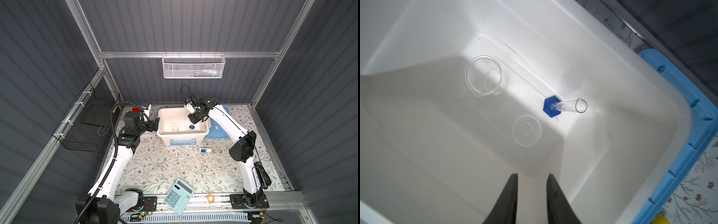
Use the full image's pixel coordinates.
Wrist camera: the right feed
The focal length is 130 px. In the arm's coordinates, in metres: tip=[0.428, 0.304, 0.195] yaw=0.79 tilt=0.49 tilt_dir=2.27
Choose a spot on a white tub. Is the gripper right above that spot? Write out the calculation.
White tub: pixel (418, 29)
Where the gripper would land: (527, 135)
Error right in the image ~ -0.148 m
Error up in the image ~ 0.153 m
Image right, in the arm's axes = (cos(yaw), sin(yaw)) = (cos(0.79), sin(0.79)) = (0.704, 0.710)
Image up, in the arm's axes = (-sin(yaw), cos(yaw)) = (-0.710, 0.704)
Move = error right * image right + error up * image up = -0.148 * (0.704, 0.710) + 0.153 * (-0.710, 0.704) = (-0.213, 0.003) m
New position = tip + move = (0.428, 0.304) + (-0.213, 0.003) = (0.215, 0.307) m
Length of the move = sqrt((-0.213)**2 + 0.003**2) = 0.213 m
Lined up (within 0.02 m)? 0.213 >= 0.02, so no
